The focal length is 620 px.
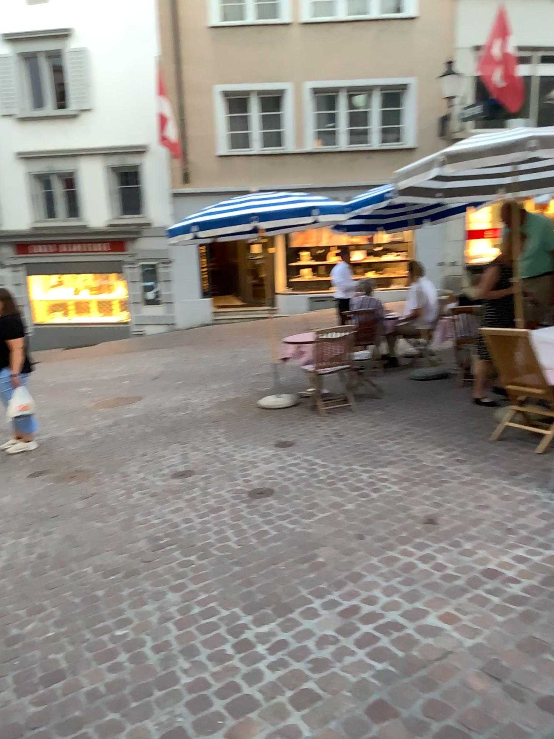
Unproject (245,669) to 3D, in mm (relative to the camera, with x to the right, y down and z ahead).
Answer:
(-115, 1164, 2324)

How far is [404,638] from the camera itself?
238cm

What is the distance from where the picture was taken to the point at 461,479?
13.3 ft

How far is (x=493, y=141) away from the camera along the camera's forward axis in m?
4.27

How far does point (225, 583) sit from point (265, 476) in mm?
1535

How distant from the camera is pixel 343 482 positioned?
422cm

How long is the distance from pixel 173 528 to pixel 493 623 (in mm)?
1992

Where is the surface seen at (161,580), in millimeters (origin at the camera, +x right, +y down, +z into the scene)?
(-576, 1103, 3104)

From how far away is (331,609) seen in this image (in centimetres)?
265

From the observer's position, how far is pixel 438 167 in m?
4.56

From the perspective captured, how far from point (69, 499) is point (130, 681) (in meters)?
2.37

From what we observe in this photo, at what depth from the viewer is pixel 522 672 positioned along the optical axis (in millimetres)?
2115

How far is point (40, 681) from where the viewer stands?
239 cm

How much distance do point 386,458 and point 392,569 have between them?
1701 mm

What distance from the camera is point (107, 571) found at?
10.7 feet

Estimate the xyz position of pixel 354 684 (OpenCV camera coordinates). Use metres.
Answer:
(0.28, 1.13, 2.16)

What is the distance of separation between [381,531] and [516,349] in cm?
198
